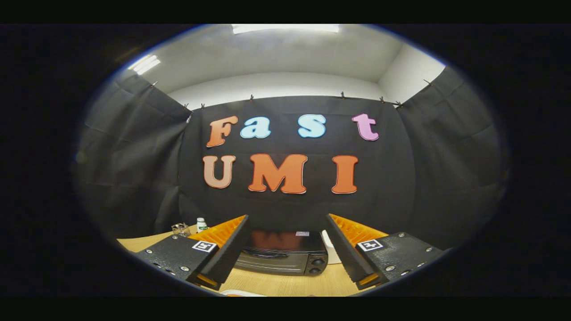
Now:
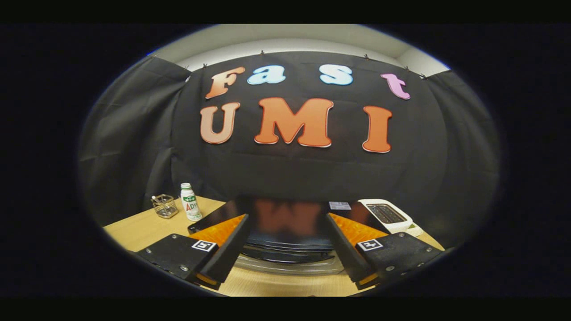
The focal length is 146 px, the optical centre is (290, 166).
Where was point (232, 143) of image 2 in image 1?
[231, 189]
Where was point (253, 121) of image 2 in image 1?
[246, 173]
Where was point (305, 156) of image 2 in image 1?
[287, 200]
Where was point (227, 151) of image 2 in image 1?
[227, 194]
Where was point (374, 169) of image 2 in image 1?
[343, 206]
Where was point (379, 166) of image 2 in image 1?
[347, 203]
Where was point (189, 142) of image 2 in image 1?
[194, 183]
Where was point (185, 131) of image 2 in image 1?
[191, 173]
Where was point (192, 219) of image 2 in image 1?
hidden
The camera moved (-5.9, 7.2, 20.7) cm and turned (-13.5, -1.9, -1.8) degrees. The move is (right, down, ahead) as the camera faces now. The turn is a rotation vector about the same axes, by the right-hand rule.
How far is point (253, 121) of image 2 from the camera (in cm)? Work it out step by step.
In image 1: (246, 173)
Lens distortion: too large to triangulate
Depth: about 61.6 cm
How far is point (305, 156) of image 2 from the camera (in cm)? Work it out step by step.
In image 1: (287, 200)
Lens distortion: too large to triangulate
Depth: about 61.3 cm
